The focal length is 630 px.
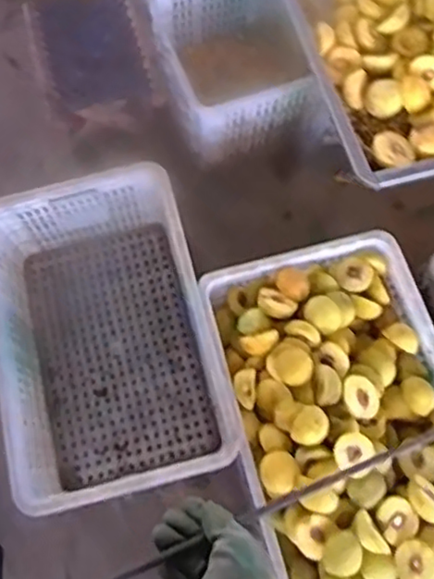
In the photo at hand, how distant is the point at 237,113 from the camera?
119.4 cm

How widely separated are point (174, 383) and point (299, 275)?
13.95 inches

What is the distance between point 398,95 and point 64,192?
60.2 centimetres

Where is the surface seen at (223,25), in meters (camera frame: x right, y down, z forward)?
(0.017, -0.619, 1.416)

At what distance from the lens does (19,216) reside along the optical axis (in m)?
1.14

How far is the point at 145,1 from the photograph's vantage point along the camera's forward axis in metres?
1.26

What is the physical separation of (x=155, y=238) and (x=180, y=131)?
9.21 inches

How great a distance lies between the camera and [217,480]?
120.9 cm

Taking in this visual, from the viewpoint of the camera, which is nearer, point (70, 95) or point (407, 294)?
point (407, 294)

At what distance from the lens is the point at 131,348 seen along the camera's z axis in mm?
1289

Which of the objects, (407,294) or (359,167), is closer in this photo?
(359,167)

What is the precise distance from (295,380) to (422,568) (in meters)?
0.29

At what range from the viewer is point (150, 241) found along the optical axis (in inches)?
52.93

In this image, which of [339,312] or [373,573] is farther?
[339,312]

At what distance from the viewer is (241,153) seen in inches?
53.32

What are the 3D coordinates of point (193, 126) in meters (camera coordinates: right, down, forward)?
(-0.046, -0.328, 1.236)

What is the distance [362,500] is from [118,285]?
0.61 metres

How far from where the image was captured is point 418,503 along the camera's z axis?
99.1cm

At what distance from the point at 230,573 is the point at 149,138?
954 millimetres

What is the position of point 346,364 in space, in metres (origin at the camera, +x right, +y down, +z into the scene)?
(0.200, 0.113, 1.040)

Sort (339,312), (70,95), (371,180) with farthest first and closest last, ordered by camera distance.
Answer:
(70,95), (339,312), (371,180)

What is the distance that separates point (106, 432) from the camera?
124.7 cm

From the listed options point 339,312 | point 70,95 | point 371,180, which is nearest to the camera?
point 371,180
